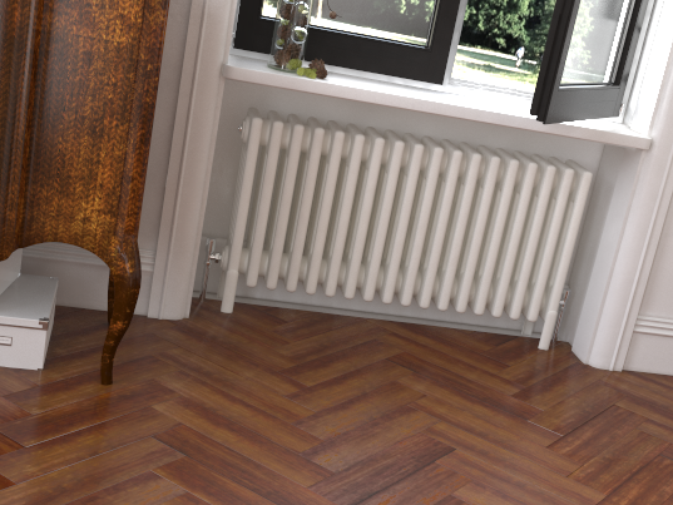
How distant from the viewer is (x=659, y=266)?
4.16 metres

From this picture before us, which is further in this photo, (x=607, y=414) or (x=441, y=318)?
(x=441, y=318)

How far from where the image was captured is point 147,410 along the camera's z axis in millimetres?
3191

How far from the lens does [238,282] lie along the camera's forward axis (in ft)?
14.1

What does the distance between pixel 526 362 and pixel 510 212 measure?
574mm

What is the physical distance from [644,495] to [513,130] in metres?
1.63

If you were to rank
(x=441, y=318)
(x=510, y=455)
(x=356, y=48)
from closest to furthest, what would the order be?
(x=510, y=455), (x=356, y=48), (x=441, y=318)

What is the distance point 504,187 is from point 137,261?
152 cm

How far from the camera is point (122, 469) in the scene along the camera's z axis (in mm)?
2843

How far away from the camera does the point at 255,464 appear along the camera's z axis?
9.82 feet

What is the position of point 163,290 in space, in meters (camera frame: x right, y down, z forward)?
(-0.59, 0.13, 3.86)

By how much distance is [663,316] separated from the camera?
4230 mm

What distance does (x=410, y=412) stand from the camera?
3504 mm

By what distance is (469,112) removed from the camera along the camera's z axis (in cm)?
383

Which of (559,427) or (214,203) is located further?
(214,203)

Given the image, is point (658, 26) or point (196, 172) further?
point (658, 26)

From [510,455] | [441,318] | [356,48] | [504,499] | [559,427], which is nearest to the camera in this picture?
[504,499]

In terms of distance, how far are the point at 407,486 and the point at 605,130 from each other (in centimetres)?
160

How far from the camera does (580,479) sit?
326 centimetres

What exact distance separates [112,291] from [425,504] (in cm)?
135

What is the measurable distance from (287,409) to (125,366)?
1.72 feet

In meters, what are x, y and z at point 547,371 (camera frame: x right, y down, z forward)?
(0.78, 0.44, 4.09)

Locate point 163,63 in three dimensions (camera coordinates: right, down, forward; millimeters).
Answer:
(-559, -612, 3661)
